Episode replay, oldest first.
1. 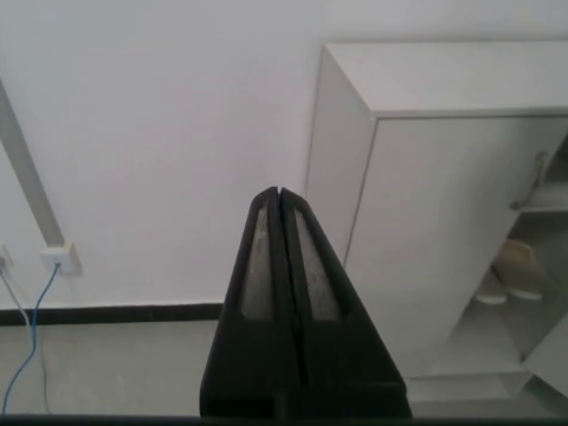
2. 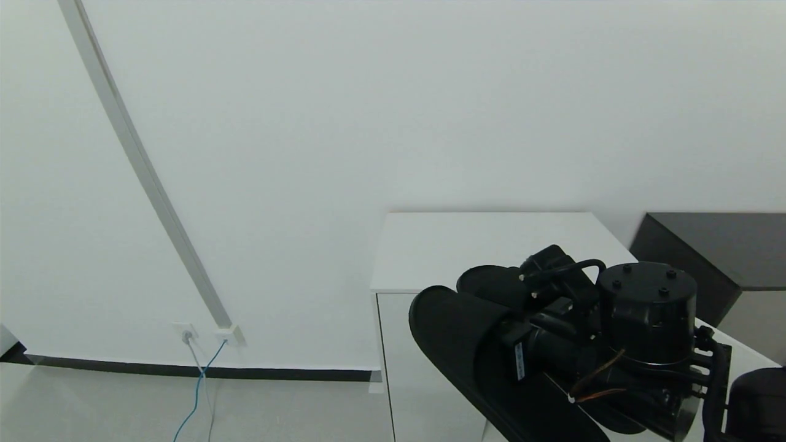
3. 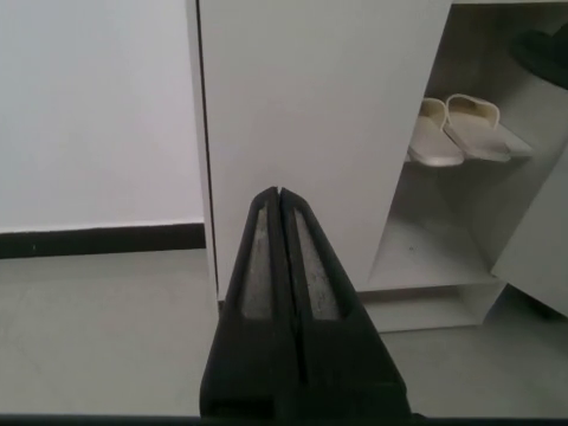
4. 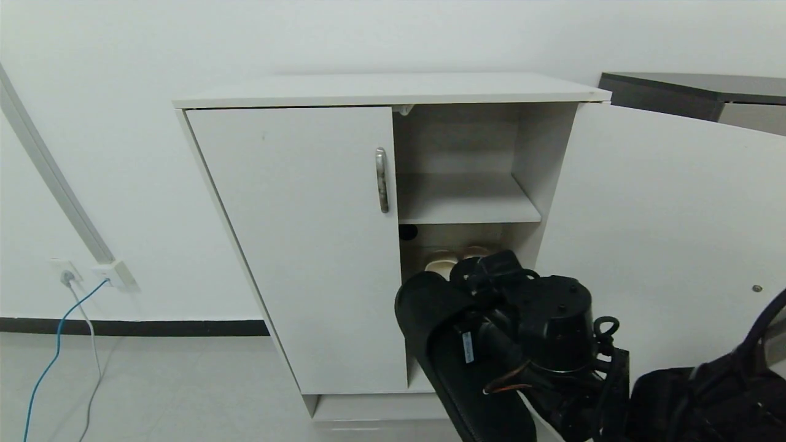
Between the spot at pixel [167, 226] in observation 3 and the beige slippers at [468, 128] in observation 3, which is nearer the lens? The beige slippers at [468, 128] in observation 3 is nearer.
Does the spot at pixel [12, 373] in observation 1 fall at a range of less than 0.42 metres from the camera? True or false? false
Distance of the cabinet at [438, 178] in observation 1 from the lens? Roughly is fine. Somewhere near 0.49 metres.
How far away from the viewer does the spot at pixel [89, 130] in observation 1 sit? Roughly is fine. Estimated at 0.67 metres.
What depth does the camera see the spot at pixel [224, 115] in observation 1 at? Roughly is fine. 0.69 metres from the camera.
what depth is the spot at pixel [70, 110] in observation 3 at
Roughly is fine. 0.62 metres or so.
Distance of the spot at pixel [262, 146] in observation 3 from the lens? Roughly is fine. Roughly 0.42 metres.
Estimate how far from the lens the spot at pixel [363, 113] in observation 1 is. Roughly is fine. Its depth is about 0.45 metres.
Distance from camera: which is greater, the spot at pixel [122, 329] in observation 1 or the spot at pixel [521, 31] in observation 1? The spot at pixel [122, 329] in observation 1, it's more distant.
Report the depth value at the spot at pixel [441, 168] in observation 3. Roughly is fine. The spot at pixel [441, 168] in observation 3 sits about 0.82 metres away.
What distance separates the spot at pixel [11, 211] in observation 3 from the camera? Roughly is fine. I'd estimate 0.72 metres.
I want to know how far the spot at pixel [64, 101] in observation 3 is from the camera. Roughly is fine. The spot at pixel [64, 101] in observation 3 sits about 0.61 metres away.
